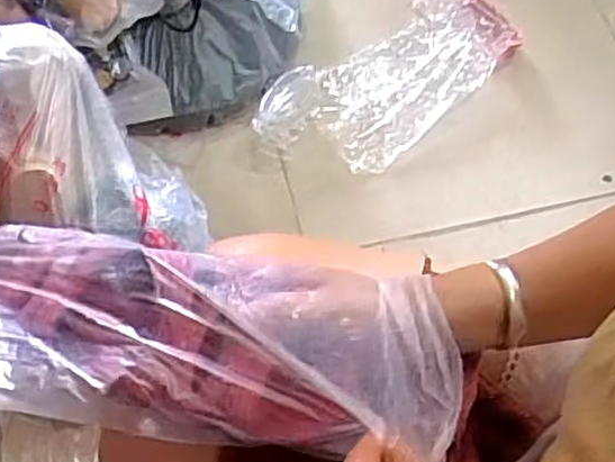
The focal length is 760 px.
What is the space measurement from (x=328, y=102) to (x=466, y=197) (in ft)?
0.83

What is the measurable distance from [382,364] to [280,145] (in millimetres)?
784

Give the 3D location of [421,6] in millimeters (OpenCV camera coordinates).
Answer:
(192, -381, 1339)

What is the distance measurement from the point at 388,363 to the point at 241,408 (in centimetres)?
8.2

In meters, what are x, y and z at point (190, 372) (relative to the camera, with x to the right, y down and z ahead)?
(-0.065, 0.079, 0.416)

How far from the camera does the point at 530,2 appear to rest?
4.381 ft

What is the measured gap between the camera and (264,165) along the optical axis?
3.755ft

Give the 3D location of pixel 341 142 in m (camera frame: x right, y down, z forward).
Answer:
(0.050, -0.134, 1.173)

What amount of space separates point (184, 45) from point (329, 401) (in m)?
0.86

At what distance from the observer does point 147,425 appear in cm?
42.4

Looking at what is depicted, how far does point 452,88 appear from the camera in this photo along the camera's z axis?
4.060 feet

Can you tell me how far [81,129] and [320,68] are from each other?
436 millimetres

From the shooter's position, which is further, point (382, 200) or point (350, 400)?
point (382, 200)

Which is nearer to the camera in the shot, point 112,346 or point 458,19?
point 112,346

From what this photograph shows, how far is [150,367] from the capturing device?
1.392ft

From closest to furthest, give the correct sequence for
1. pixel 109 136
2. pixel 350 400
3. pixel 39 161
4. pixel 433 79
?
pixel 350 400 → pixel 39 161 → pixel 109 136 → pixel 433 79

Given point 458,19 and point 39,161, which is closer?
point 39,161

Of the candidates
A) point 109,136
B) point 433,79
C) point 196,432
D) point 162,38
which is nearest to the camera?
point 196,432

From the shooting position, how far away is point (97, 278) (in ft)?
1.52

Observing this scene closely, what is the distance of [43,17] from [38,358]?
686 mm

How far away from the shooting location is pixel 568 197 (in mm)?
1174

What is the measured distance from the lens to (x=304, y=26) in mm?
1257

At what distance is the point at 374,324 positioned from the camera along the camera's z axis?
42.3 cm
